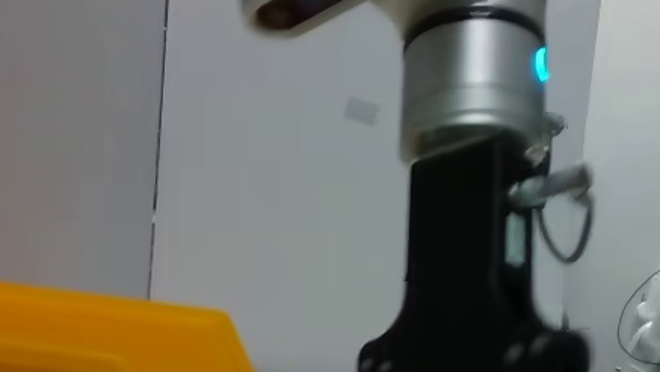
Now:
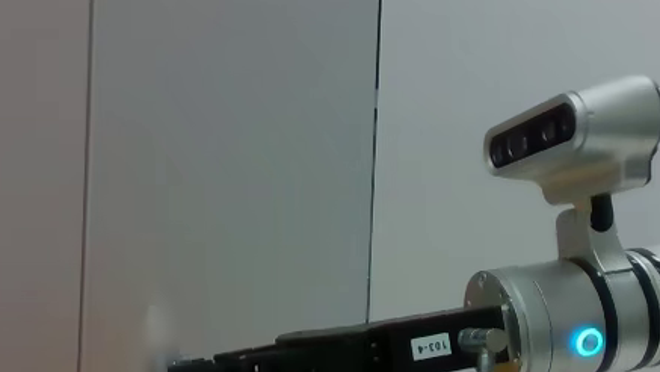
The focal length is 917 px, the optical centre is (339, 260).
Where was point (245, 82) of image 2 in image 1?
out of view
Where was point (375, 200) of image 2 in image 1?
[164, 65]
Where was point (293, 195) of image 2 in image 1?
[71, 52]
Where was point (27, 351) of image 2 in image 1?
out of view
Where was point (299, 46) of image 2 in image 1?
out of view
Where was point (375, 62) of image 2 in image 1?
out of view
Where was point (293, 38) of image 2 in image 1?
out of view
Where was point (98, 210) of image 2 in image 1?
out of view
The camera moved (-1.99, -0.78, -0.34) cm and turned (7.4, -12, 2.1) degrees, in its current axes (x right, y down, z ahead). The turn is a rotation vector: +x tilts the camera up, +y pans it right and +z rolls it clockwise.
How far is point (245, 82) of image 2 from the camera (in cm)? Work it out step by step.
In image 1: out of view, so can't triangulate
Depth ≈ 71.8 cm
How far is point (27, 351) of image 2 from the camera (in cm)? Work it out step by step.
In image 1: out of view, so can't triangulate
Depth ≈ 53.4 cm
